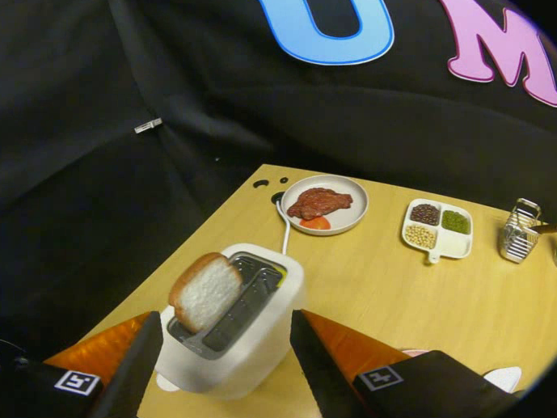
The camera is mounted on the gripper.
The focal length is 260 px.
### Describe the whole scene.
A light wooden table holds a white toaster with a slice of bread in it, a plate with what looks like cooked meat and an orange-red piece of food, and a small divided dish with differently coloured contents. A small wire basket stands at the right. Behind the table hangs a dark cloth with large blue and pink letters at the top, and two orange and black gripper fingers reach in from the bottom.

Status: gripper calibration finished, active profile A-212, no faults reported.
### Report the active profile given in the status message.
The active profile is A-212.

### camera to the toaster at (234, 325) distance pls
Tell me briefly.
About 248 millimetres.

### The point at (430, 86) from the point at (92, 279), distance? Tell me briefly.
About 1170 millimetres.

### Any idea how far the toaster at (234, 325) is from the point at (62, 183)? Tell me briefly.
They're about 721 millimetres apart.

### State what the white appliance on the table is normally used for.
It is normally used for toasting slices of bread.

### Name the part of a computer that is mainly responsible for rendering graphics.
The graphics processing unit (GPU).

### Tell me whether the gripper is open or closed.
It is open.

